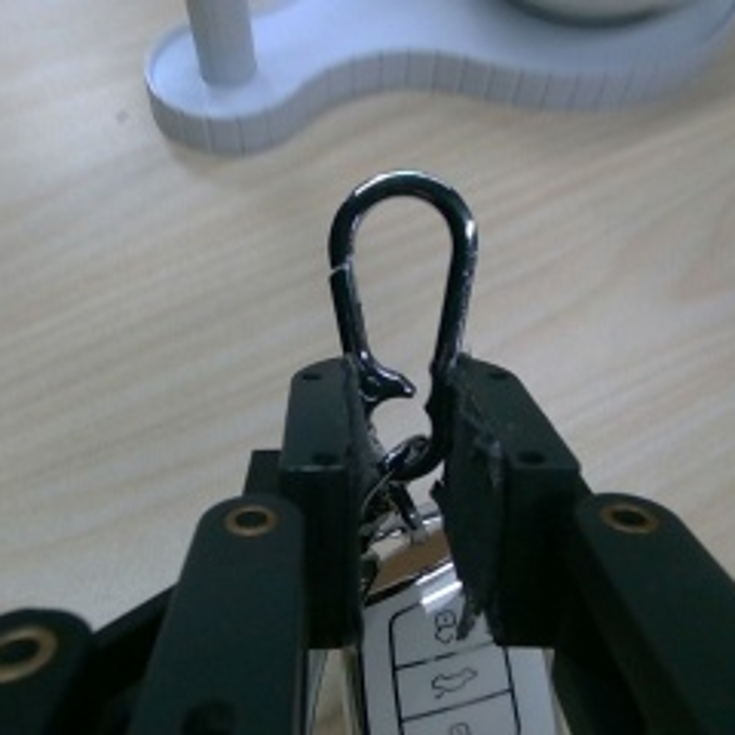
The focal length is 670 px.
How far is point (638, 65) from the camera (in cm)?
23.7
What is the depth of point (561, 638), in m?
0.076
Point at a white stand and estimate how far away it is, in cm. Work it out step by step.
Position in the image: (433, 78)
Endpoints: (145, 78), (687, 78)
Apparent size = 687 - 145 = 542 px
Physical size: about 20.2 cm
Depth = focal length * physical size / apparent size = 670 * 20.2 / 542 = 25.0 cm
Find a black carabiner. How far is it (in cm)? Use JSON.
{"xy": [402, 283], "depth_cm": 20.9}
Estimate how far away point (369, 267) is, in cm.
21.2
